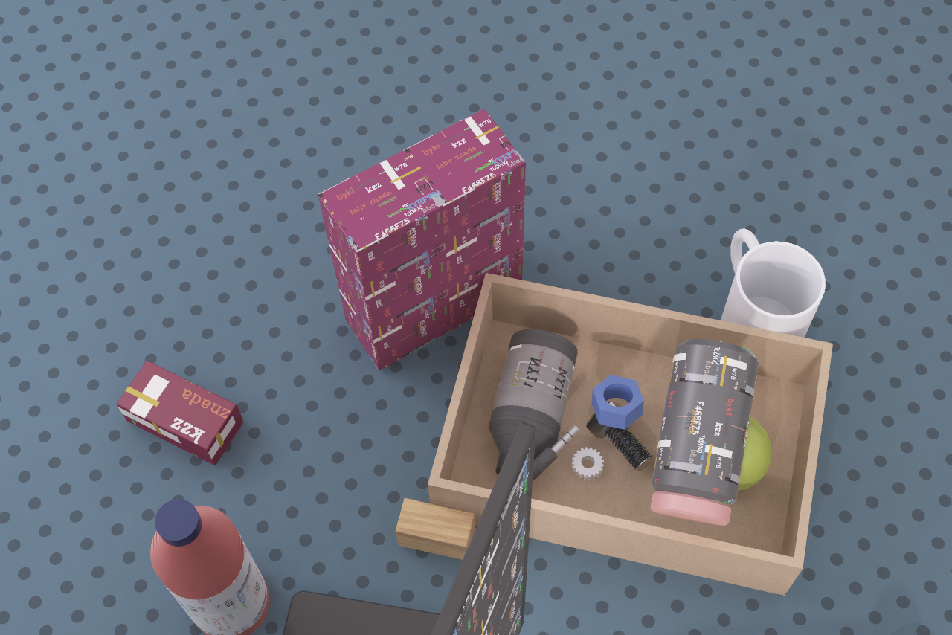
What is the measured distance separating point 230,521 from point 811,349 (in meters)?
0.501

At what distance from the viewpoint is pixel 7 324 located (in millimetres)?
1230

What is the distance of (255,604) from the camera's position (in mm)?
1061

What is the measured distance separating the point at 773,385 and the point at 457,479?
292 millimetres

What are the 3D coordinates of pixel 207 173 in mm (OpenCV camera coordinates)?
(-261, -140, 1303)

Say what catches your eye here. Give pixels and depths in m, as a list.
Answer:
- bottle (532, 389): 1.123 m
- block (435, 529): 1.093 m

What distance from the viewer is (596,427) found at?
114.6cm

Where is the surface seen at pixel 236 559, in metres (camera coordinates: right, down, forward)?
(-0.174, 0.176, 0.975)

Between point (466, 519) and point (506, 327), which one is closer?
point (466, 519)

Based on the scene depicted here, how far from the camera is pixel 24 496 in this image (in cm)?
115.3

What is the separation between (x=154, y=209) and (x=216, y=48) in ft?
0.650

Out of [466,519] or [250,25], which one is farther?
[250,25]

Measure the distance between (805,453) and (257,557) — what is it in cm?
46.3

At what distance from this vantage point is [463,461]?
3.800 ft

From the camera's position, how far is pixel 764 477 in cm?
114.7

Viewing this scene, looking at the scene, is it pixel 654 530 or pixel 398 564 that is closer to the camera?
pixel 654 530

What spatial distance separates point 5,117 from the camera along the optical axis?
52.68 inches

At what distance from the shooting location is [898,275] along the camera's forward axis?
4.066 ft
